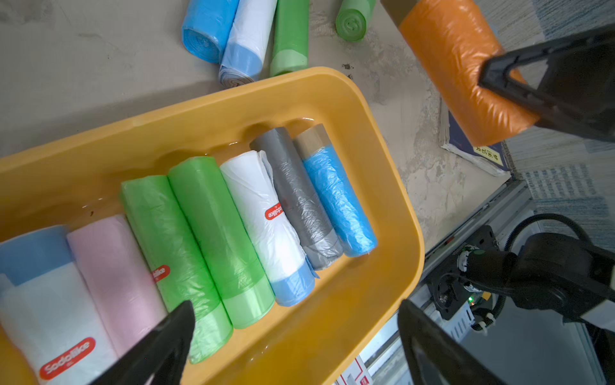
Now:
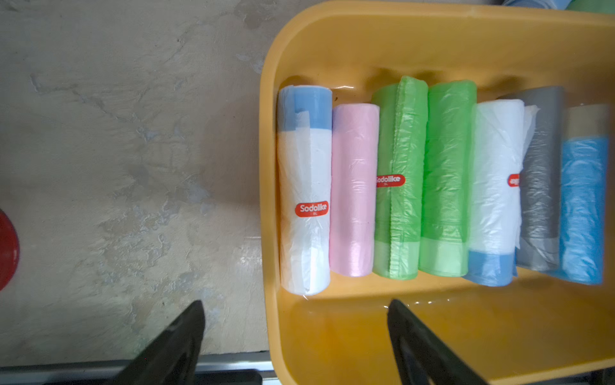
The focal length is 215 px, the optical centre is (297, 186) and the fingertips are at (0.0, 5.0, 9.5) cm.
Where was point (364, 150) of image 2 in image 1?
[121, 258]
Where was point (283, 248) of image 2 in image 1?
out of view
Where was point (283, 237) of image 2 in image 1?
out of view
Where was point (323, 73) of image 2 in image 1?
[56, 202]
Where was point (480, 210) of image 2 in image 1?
[260, 248]
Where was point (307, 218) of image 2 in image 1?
[60, 375]
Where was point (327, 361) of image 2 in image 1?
out of view
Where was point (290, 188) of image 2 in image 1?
[25, 355]
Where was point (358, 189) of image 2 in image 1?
[132, 299]
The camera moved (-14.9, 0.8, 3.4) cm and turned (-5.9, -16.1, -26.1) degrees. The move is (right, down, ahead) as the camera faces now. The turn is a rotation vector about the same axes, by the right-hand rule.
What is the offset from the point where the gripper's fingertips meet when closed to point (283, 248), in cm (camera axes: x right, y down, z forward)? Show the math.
Match in image 1: out of view, so can't triangulate
Depth by eye ≈ 16.2 cm
Right of the camera ≈ -1.0 cm
Down from the camera ≈ 4.4 cm
Offset = (right, down, depth) − fingertips = (-1.0, 4.4, 16.2) − (0.0, 5.0, 9.5) = (-1.0, -0.6, 6.7) cm
Between the fingers? no
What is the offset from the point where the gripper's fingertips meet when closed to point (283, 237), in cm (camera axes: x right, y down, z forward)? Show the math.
Match in image 1: out of view, so can't triangulate
Depth by eye ≈ 16.2 cm
Right of the camera ≈ -1.0 cm
Down from the camera ≈ 3.6 cm
Offset = (right, down, depth) − fingertips = (-1.0, 3.6, 16.2) − (0.0, 5.0, 9.5) = (-1.0, -1.4, 6.7) cm
Between the fingers? no
